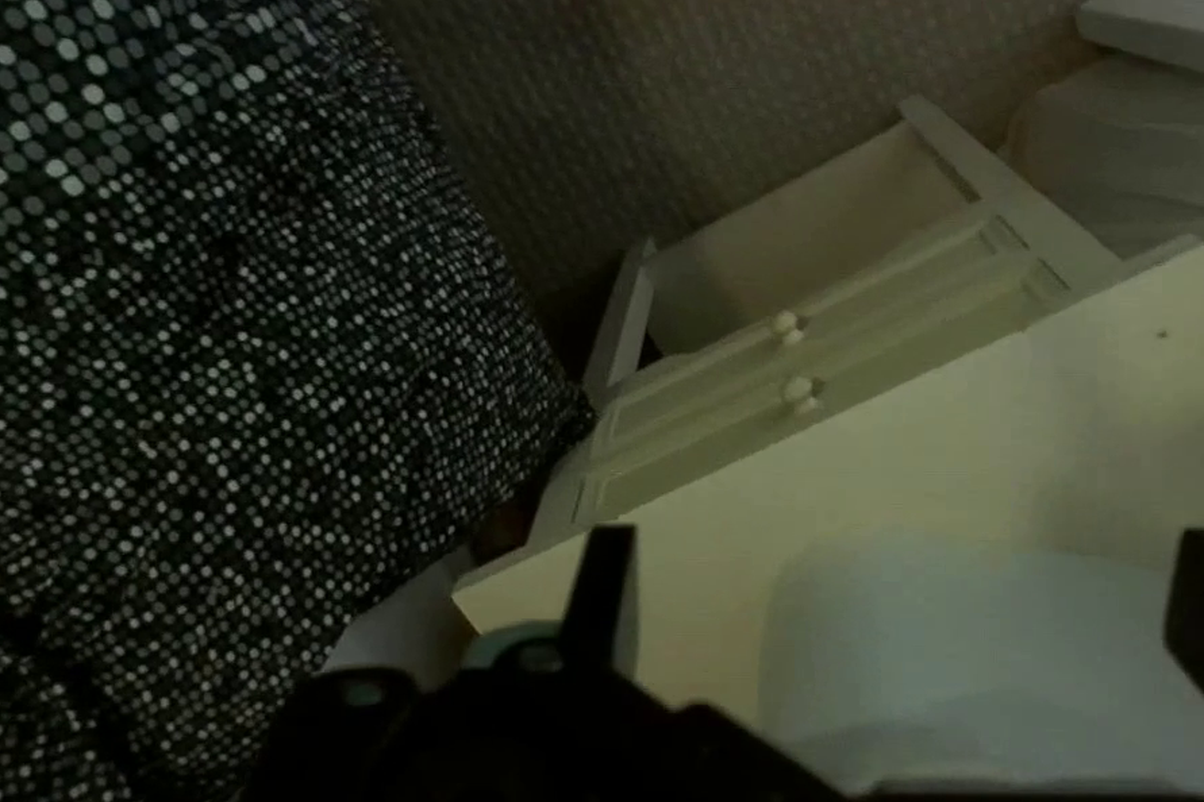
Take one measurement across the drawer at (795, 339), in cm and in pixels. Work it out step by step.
Real span ≈ 29.5 cm
Edge pixels: (594, 444), (1007, 229)
Span in the image = √((1007 − 594)² + (444 − 229)²) = 466 px
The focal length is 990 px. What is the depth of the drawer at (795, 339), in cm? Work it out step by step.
Depth = focal length × real span ÷ span in the image = 990 × 29.5 ÷ 466 = 62.7 cm
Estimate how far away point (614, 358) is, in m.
0.795
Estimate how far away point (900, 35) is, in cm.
100.9
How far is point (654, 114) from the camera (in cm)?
105.7
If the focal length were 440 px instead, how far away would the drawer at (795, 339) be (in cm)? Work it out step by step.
Depth = focal length × real span ÷ span in the image = 440 × 29.5 ÷ 466 = 27.9 cm
